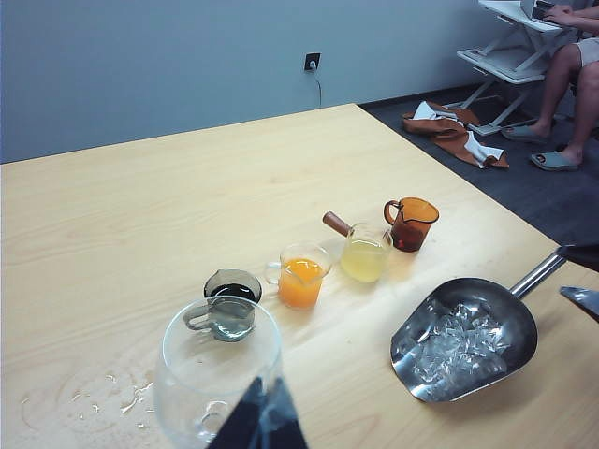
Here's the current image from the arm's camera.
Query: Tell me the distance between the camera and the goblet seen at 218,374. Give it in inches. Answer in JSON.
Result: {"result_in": 17.0}
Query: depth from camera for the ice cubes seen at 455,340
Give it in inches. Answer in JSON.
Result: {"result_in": 18.6}
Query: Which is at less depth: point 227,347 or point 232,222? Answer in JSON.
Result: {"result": "point 227,347"}
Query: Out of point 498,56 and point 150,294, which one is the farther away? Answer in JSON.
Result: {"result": "point 498,56"}
